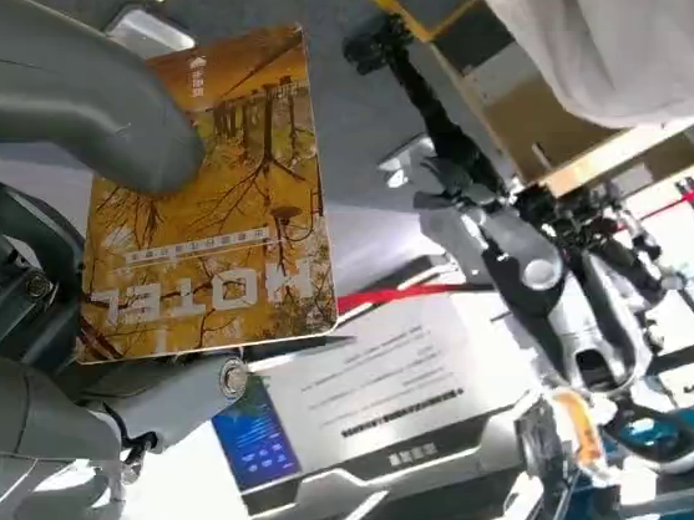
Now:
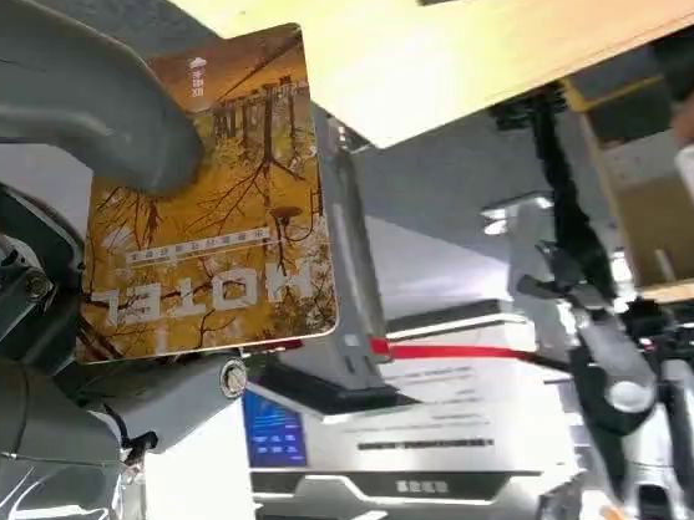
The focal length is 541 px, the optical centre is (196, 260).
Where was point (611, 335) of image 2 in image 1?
[509, 222]
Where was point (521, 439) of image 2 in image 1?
[486, 379]
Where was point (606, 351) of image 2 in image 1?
[509, 238]
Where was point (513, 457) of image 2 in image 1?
[484, 397]
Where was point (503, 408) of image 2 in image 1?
[461, 354]
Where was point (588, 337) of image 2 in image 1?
[490, 230]
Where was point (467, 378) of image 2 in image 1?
[422, 337]
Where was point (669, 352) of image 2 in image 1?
[580, 251]
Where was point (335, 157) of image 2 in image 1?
hidden
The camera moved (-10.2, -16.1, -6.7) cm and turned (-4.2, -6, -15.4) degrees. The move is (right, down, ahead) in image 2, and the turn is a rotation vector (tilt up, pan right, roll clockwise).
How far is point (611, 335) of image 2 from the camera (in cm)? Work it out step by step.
Match in image 1: (509, 222)
Lens distortion: small
Without the rotation = (509, 222) rotated by (4.2, 6, 15.4) degrees = (594, 277)
Shift in y = 277 − 335 = -58 px
Pixels from centre = 277 − 260 = 17 px
Depth = (focal length × move down − pixels from centre × move ahead) / shift = (541 × (-16.1) − 17 × (-6.7)) / (-58) = (-8710.1 − (-113.9)) / (-58) = -8596.2 / (-58) = 148.2 cm
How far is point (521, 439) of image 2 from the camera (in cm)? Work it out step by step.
Match in image 1: (486, 379)
Lens distortion: small
Without the rotation = (486, 379) rotated by (4.2, 6, 15.4) degrees = (517, 427)
Shift in y = 427 − 439 = -12 px
Pixels from centre = 427 − 260 = 167 px
Depth = (focal length × move down − pixels from centre × move ahead) / shift = (541 × (-16.1) − 167 × (-6.7)) / (-12) = (-8710.1 − (-1118.9)) / (-12) = -7591.2 / (-12) = 632.6 cm
